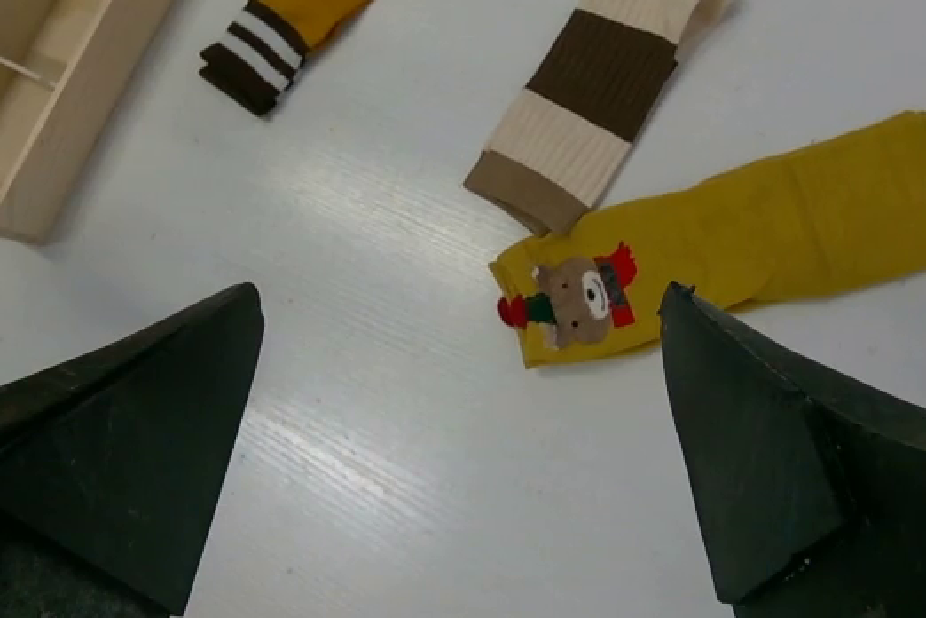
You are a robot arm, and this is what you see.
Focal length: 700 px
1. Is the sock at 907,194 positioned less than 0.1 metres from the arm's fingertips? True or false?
false
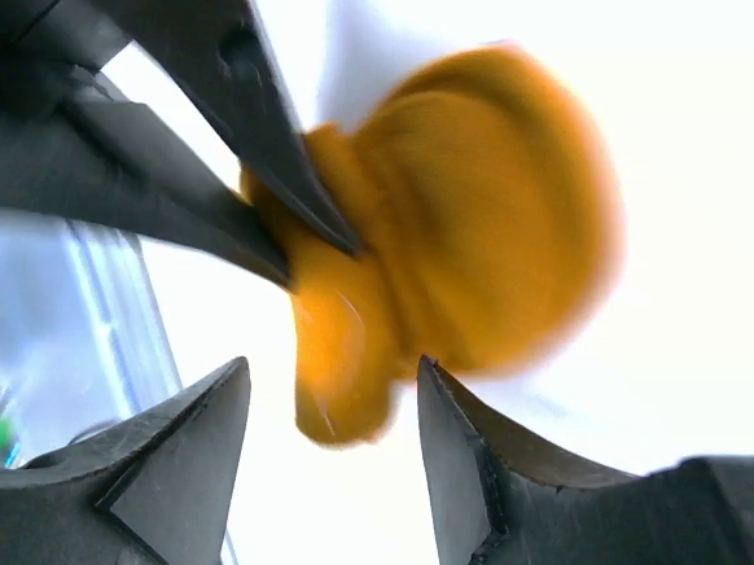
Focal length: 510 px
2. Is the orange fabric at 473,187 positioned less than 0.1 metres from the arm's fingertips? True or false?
true
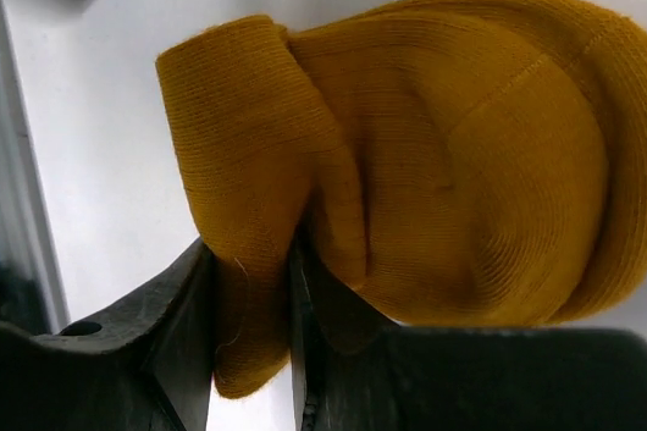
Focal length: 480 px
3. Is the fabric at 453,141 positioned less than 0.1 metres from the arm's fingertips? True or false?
true
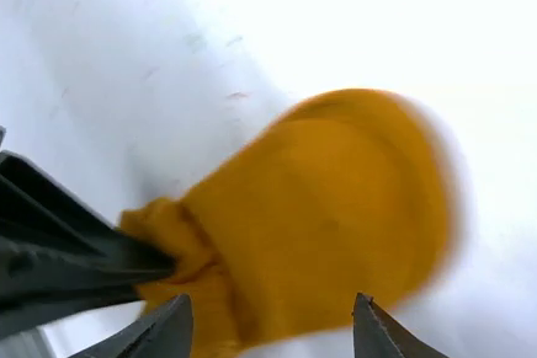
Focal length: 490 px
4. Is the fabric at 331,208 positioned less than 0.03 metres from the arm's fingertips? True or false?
false
